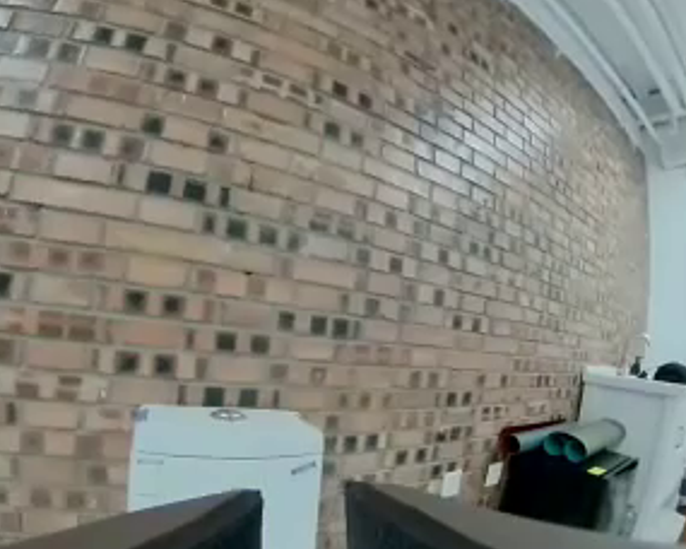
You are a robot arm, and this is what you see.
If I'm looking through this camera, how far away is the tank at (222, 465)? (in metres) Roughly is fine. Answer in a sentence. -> In this image, the depth of the tank at (222, 465) is roughly 0.53 m.
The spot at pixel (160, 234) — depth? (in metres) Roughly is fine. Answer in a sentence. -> The spot at pixel (160, 234) is at a depth of 0.67 m.
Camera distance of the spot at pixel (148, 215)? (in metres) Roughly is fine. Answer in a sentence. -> Measured from the camera, the spot at pixel (148, 215) is 0.66 m away.
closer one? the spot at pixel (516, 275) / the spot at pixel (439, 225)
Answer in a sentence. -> In the depth comparison of the spot at pixel (516, 275) and the spot at pixel (439, 225), the closer one is the spot at pixel (439, 225).
